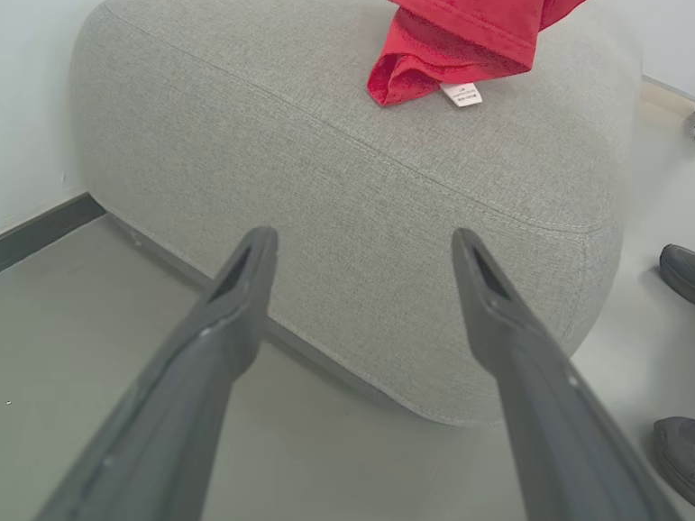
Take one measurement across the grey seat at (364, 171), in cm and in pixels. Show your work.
True span ≈ 52.9 cm
Endpoints: (69, 91), (622, 241)
Span in pixels = sqrt((622 - 69)^2 + (241 - 91)^2) = 573 px
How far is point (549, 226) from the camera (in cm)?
31.9
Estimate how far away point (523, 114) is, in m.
0.38
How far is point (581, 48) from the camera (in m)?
0.55
